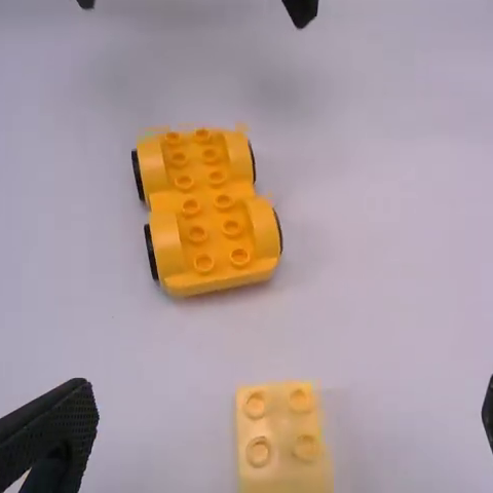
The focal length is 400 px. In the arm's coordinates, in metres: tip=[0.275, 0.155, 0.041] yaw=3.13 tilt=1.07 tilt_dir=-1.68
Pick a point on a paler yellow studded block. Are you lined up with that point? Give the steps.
Paler yellow studded block: at (280, 449)
Going straight down, the gripper lands at: (261, 443)
Offset right in the image: about 0.007 m
Offset up in the image: about -0.002 m
Image right, in the arm's axes = (cos(yaw), sin(yaw)) = (cos(3.13), sin(3.13)) = (-1.000, 0.012)
Image up, in the arm's axes = (-sin(yaw), cos(yaw)) = (-0.012, -1.000)
Move = offset right * image right + offset up * image up = 0.007 * (-1.000, 0.012) + (-0.002) * (-0.012, -1.000) = (-0.007, 0.002) m
Target = tip + move = (0.275, 0.155) + (-0.007, 0.002) = (0.268, 0.157) m
Length of the move = sqrt((-0.007)^2 + 0.002^2) = 0.007 m
Lined up (within 0.02 m)? 0.007 < 0.02, so yes
